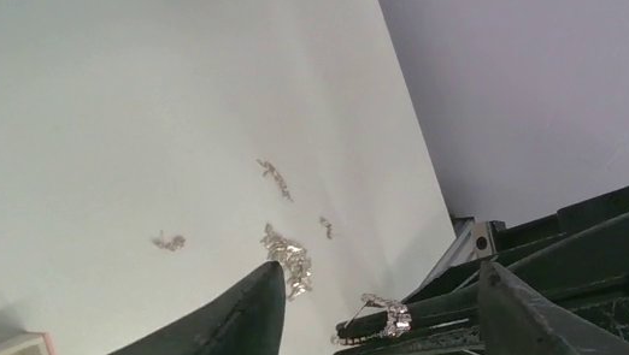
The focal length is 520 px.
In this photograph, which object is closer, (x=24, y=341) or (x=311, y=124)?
(x=24, y=341)

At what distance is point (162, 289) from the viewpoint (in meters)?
0.41

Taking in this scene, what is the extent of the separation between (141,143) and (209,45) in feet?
0.39

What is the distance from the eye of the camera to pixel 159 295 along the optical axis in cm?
41.0

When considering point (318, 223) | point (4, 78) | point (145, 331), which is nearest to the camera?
point (4, 78)

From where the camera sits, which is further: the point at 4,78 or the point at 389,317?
the point at 4,78

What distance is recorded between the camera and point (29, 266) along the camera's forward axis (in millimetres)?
350

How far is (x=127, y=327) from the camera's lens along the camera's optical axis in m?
0.39

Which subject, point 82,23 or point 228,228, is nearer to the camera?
point 82,23

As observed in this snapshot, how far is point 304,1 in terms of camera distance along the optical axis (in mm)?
596

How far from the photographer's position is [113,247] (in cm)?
39.2

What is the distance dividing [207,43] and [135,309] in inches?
9.36

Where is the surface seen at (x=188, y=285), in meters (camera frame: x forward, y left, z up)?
(0.430, 0.100, -0.088)

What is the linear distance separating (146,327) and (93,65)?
19.6 cm

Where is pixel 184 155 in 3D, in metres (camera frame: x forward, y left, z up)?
(0.448, 0.105, 0.017)

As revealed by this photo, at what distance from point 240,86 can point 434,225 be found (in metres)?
0.38

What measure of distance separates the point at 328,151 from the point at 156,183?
8.53 inches

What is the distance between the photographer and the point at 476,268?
0.21 metres

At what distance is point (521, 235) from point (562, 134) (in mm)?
551

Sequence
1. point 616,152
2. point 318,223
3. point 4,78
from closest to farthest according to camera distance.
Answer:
point 4,78
point 318,223
point 616,152

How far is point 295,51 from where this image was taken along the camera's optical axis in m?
0.57

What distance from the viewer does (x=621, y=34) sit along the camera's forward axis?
0.61m

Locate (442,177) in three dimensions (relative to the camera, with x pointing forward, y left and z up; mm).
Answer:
(835, -212, 0)
